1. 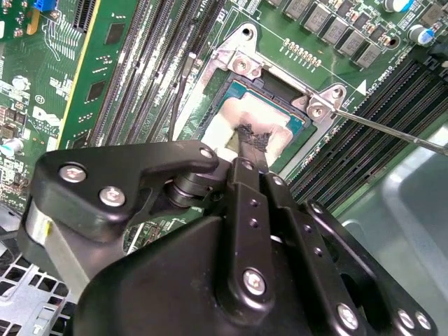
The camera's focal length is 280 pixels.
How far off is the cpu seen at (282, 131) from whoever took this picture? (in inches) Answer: 5.9
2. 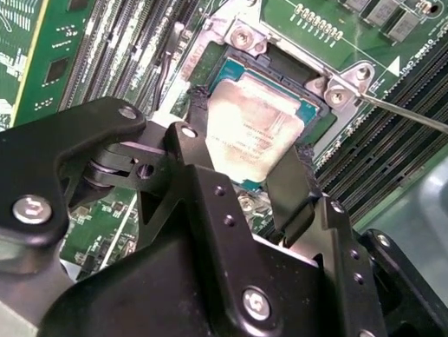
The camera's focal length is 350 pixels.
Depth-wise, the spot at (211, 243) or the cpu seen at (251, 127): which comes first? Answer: spot at (211, 243)
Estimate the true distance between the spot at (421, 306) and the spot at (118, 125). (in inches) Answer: 3.8
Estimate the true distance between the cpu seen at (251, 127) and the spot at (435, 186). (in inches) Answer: 3.8
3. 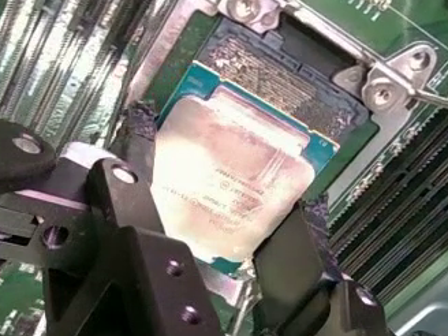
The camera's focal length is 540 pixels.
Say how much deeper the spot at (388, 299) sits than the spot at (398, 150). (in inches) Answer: 1.1
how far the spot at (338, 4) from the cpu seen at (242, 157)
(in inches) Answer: 1.9
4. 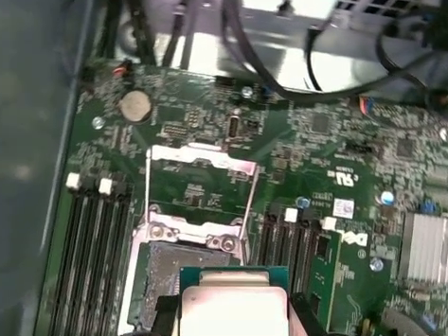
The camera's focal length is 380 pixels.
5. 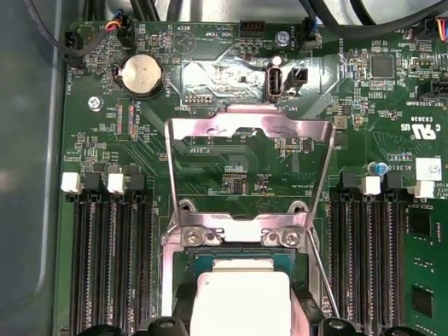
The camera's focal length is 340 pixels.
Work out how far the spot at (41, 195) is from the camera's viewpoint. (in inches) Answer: 6.2
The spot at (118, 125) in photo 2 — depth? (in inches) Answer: 3.8
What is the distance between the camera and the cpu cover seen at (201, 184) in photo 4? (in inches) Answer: 9.7
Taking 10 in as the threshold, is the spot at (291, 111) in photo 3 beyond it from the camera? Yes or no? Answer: no
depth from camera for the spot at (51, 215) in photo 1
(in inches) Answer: 2.7
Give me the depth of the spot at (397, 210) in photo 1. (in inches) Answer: 6.2
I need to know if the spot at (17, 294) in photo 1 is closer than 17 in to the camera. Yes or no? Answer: yes
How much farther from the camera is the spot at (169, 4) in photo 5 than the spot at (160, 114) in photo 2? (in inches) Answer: 1.4
